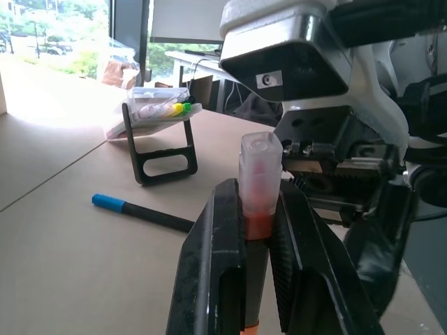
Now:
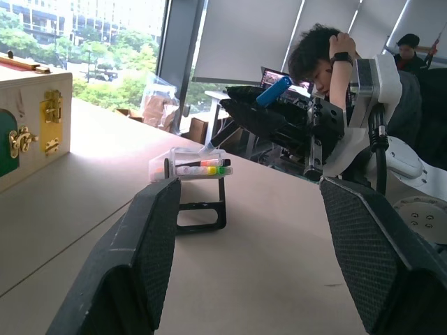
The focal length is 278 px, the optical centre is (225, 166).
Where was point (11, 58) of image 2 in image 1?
out of view
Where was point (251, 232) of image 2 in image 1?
[224, 175]
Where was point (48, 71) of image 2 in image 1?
out of view
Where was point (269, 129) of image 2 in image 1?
moved
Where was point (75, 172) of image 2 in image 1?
[16, 132]
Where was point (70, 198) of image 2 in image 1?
[10, 158]
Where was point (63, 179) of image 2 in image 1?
[1, 140]
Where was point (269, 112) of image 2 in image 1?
moved
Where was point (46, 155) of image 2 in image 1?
out of view
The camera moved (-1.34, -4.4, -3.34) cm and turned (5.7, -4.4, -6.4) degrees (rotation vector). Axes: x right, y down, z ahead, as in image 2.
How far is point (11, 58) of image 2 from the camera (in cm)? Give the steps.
Match in image 1: out of view, so can't triangulate
Depth ≈ 35.7 cm
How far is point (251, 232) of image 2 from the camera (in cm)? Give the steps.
Match in image 1: (224, 175)
Lens distortion: small
Without the rotation = (224, 175) rotated by (-5.7, 4.4, 6.4) degrees = (243, 204)
Shift in y = 204 - 232 = -28 px
Pixels from centre = 204 - 166 = 38 px
Depth = (focal length × move down - pixels from centre × move ahead) / shift = (278 × (-4.4) - 38 × (-3.34)) / (-28) = (-1223.2 - (-126.92)) / (-28) = -1096.28 / (-28) = 39.2 cm
